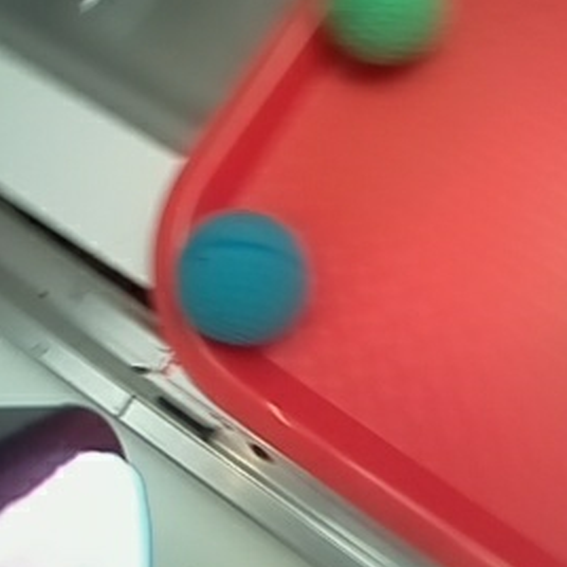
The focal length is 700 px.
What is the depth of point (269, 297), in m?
0.229
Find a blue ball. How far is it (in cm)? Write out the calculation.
Position in the image: (223, 297)
Edge pixels: (243, 212), (243, 345)
Size in the image = 345 - 212 = 133 px
True size: about 4.5 cm
Depth = focal length * true size / size in the image = 700 * 4.5 / 133 = 23.7 cm
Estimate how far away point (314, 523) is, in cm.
24.9
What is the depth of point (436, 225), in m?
0.252
